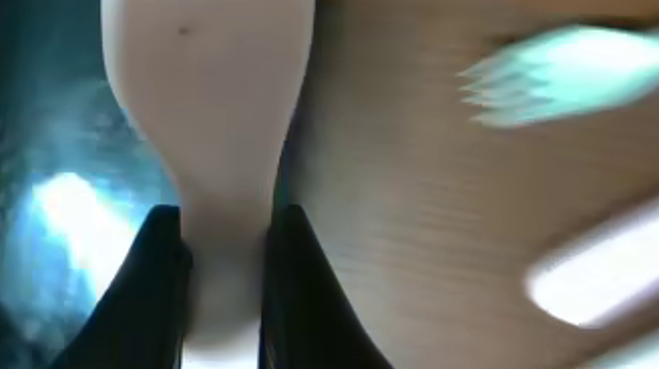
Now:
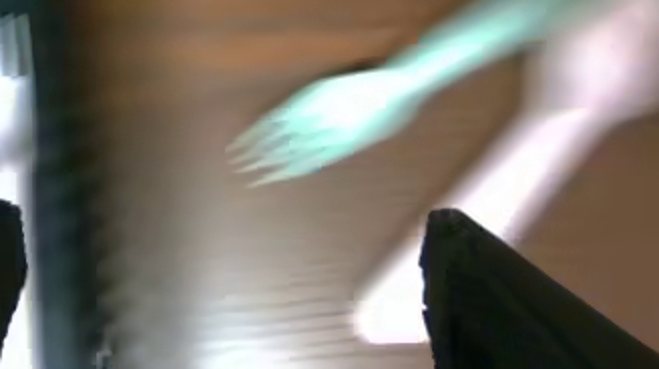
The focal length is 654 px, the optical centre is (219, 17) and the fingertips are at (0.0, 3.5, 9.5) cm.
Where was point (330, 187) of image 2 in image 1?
[544, 144]
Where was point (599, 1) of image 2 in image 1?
out of view
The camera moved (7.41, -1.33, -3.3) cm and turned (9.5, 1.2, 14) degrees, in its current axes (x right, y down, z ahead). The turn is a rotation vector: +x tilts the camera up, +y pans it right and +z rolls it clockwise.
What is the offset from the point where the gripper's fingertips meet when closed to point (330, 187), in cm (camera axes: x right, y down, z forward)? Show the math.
Same point in image 1: (544, 144)
Lens distortion: small
Corrected for the turn = (544, 144) rotated by (-9.5, -1.2, -14) degrees = (574, 173)
Parallax in x = 574 − 330 = 244 px
Pixels from centre = 574 − 219 = 355 px
Depth = (focal length × move right − pixels from centre × move ahead) ÷ parallax = (654 × 7.41 − 355 × (-3.3)) ÷ 244 = (4846.14 − (-1171.5)) ÷ 244 = 6017.64 ÷ 244 = 24.7 cm
Right of the camera = (x − centre x) × depth ÷ focal length = (330 − 219) × 24.7 ÷ 654 = 4.2 cm
Down from the camera = (y − centre y) × depth ÷ focal length = (187 − 17) × 24.7 ÷ 654 = 6.4 cm
Offset = (right, down, depth) − fingertips = (4.2, 6.4, 24.7) − (0.0, 3.5, 9.5) = (4.2, 2.9, 15.2) cm
Is that point where the fingertips would close? no
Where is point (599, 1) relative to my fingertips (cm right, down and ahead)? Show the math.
Same point in image 1: out of view, so can't triangulate
Depth ≈ 24.1 cm
Right of the camera ≈ 14.2 cm
Down from the camera ≈ -0.6 cm
Offset = (right, down, depth) − fingertips = (14.2, -0.6, 24.1) − (0.0, 3.5, 9.5) = (14.2, -4.1, 14.6) cm
Is that point where the fingertips would close? no
